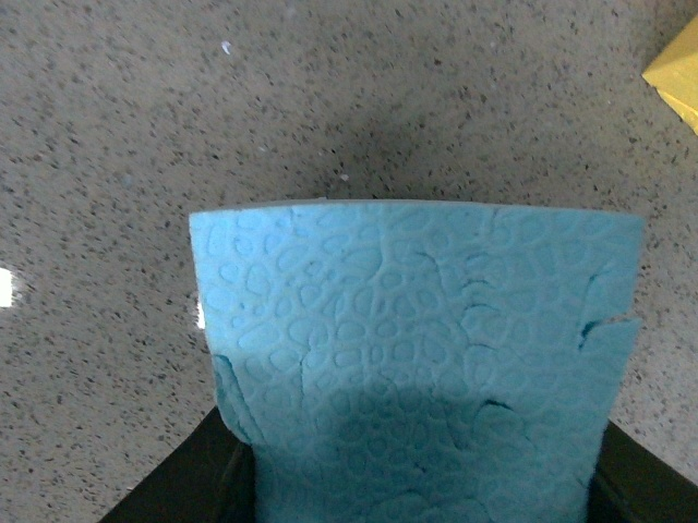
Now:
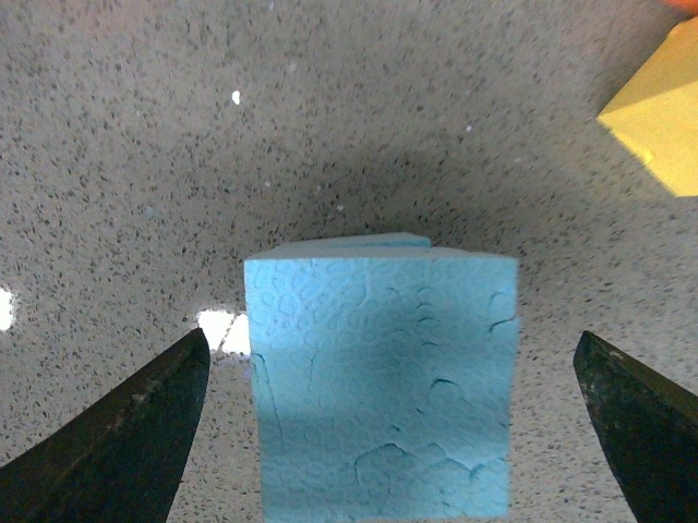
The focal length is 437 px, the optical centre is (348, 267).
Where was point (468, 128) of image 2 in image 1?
[493, 85]
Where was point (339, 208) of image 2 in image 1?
[344, 177]
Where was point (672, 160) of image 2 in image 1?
out of view
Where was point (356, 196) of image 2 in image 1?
[362, 164]
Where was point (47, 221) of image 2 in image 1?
[11, 190]
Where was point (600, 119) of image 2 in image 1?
[645, 77]
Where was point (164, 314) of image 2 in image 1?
[145, 296]
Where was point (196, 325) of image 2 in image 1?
[182, 309]
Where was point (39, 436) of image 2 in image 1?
[10, 429]
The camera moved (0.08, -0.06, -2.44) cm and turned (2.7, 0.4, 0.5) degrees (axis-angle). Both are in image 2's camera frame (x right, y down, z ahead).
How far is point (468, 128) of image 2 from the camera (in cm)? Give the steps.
Match in image 1: (493, 85)
Lens distortion: small
Without the rotation = (493, 85) rotated by (-2.7, -0.4, -0.5) degrees = (486, 108)
Shift in y = 108 − 128 = -20 px
Pixels from centre = 108 − 267 = -159 px
Depth = (focal length × move down − pixels from centre × move ahead) ÷ shift = (437 × (-0.06) − (-159) × (-2.44)) ÷ (-20) = (-26.22 − 387.96) ÷ (-20) = -414.18 ÷ (-20) = 20.7 cm
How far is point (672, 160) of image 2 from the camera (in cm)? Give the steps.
Match in image 1: out of view, so can't triangulate
Estimated depth ≈ 20.0 cm
